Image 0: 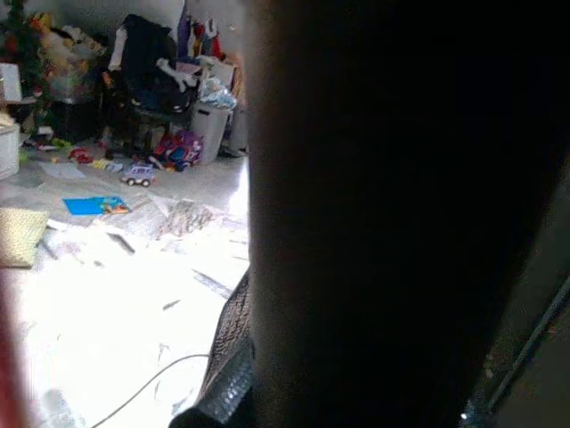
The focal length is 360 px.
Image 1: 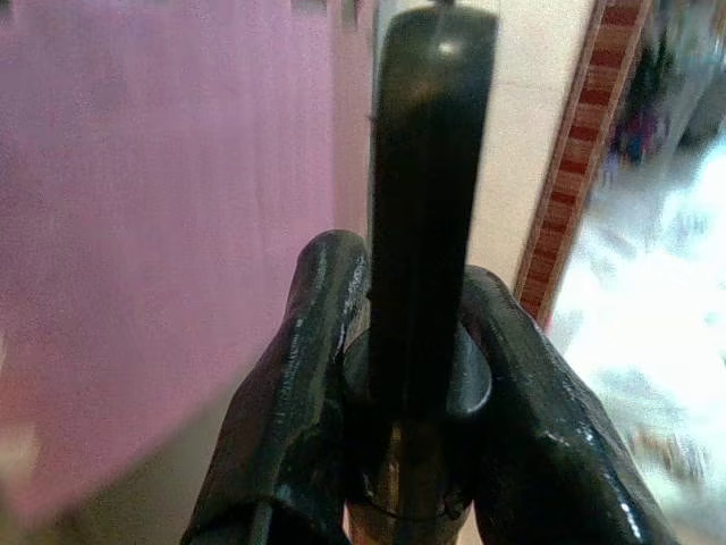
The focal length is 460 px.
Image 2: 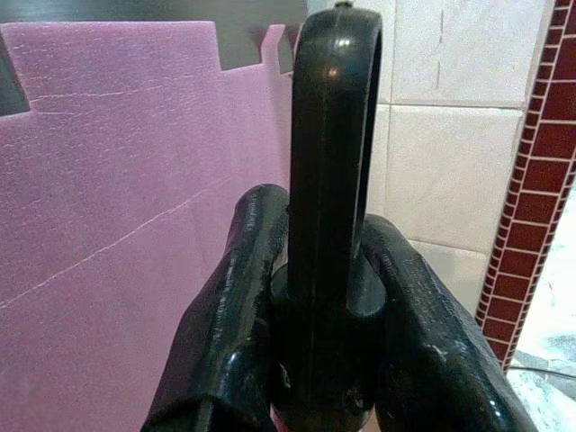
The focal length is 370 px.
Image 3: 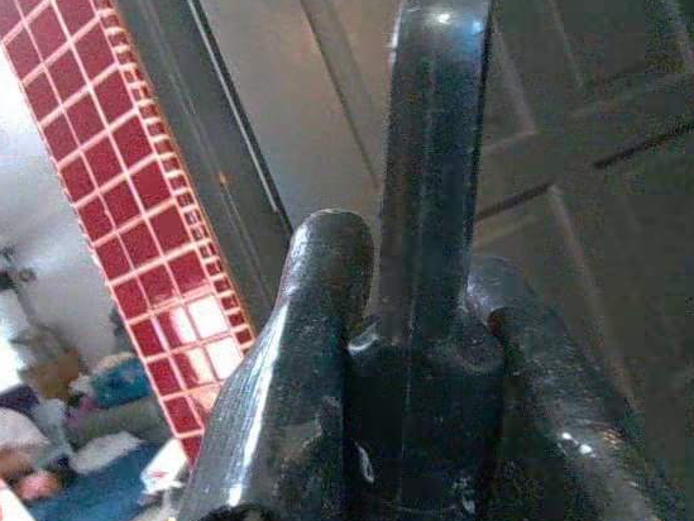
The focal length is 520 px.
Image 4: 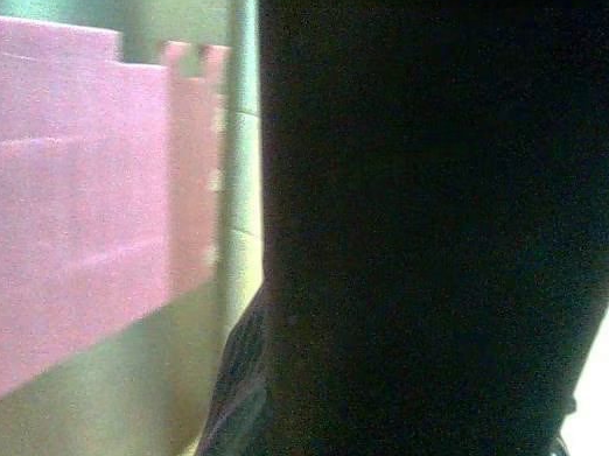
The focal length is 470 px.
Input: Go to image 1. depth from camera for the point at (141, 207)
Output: Roughly 36.1 cm.
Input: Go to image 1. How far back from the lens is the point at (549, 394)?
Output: Depth: 5.9 cm.
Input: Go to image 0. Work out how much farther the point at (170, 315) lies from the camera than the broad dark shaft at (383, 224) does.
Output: Around 124.2 cm deeper.
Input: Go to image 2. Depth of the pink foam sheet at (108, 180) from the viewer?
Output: 21.9 cm.
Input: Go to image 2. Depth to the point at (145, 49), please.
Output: Roughly 23.1 cm from the viewpoint.
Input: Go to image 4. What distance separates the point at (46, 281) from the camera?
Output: It's 53.1 cm away.
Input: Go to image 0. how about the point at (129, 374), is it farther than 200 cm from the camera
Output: no
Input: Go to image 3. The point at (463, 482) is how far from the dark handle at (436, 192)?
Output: 3.8 cm
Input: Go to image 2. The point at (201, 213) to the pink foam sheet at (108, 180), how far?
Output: Around 9.1 cm, point to point.
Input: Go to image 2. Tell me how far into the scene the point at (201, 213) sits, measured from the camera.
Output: About 30.0 cm from the camera.
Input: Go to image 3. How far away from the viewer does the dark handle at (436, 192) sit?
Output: 5.9 cm.
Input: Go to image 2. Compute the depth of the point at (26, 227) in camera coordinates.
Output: Its depth is about 18.1 cm.
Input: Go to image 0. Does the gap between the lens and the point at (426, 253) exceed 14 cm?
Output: no
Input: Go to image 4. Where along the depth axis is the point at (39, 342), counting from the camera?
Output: I'd estimate 54.8 cm.
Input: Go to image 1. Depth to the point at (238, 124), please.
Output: The camera is 44.1 cm from the point at (238, 124).
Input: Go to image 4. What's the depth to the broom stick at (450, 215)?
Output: About 6.6 cm.
